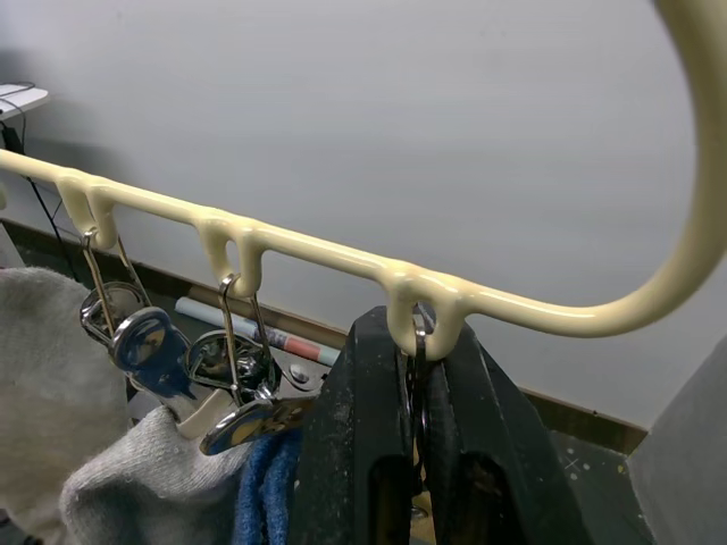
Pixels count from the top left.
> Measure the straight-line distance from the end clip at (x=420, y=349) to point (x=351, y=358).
0.012 m
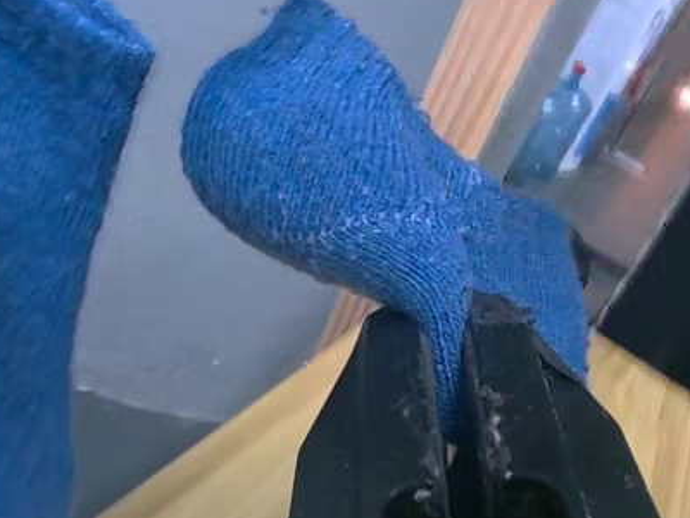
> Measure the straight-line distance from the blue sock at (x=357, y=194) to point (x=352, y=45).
0.028 m
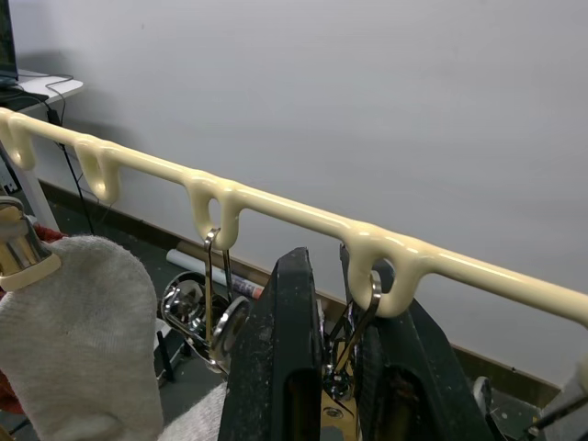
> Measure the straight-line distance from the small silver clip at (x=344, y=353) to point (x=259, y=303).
0.026 m
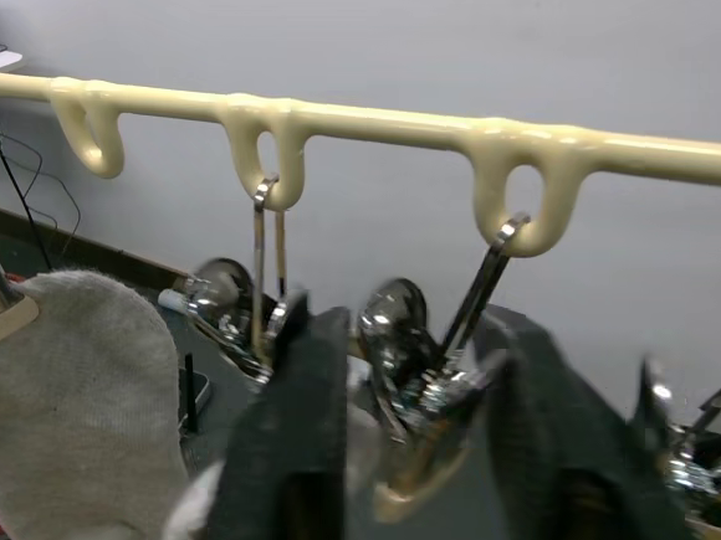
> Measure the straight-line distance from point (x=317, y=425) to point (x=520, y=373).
0.033 m
